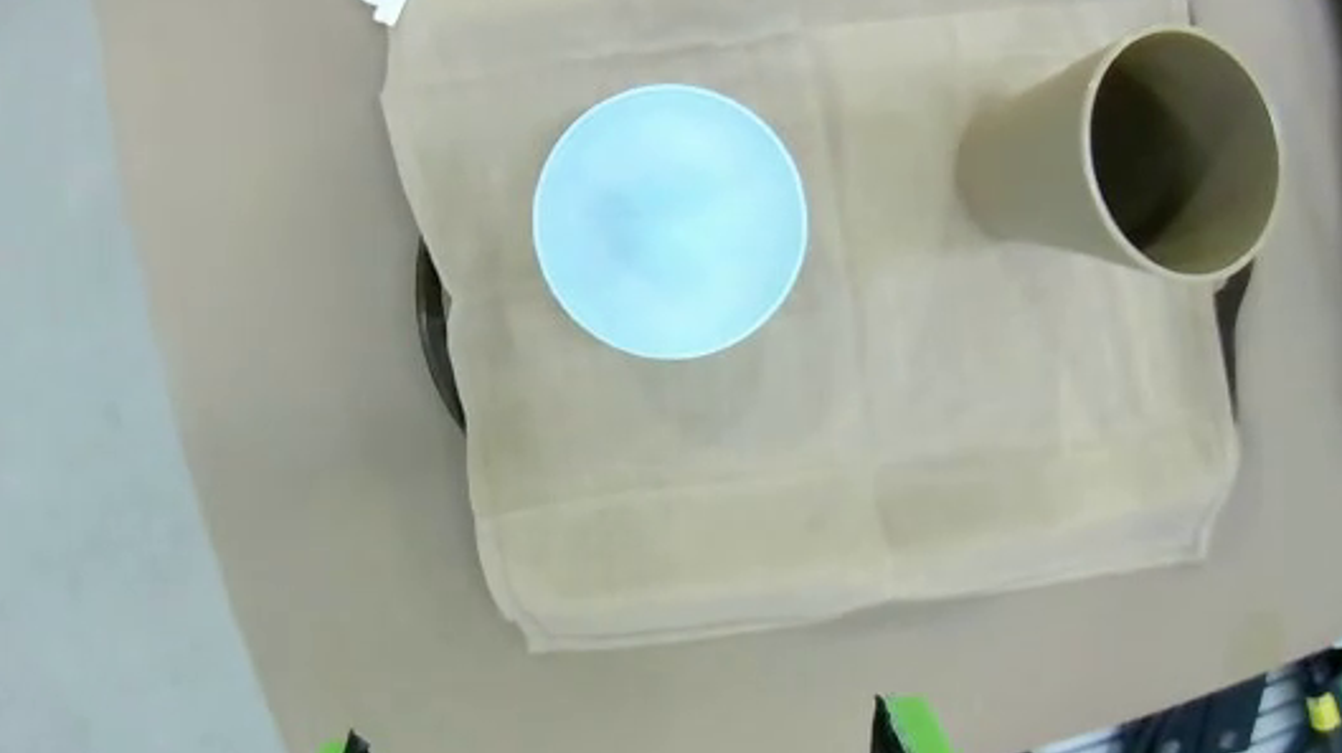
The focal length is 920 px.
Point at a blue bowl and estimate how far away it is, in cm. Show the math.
Location: (668, 216)
Edges: (671, 84), (671, 358)
Size in the image = 358 − 84 = 274 px
Physical size ≈ 11.6 cm
Depth = focal length × physical size ÷ size in the image = 920 × 11.6 ÷ 274 = 38.9 cm
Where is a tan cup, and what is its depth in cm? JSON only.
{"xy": [1155, 155], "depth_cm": 32.3}
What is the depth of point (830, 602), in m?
0.452
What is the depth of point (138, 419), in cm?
137.3
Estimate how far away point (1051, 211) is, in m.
0.296
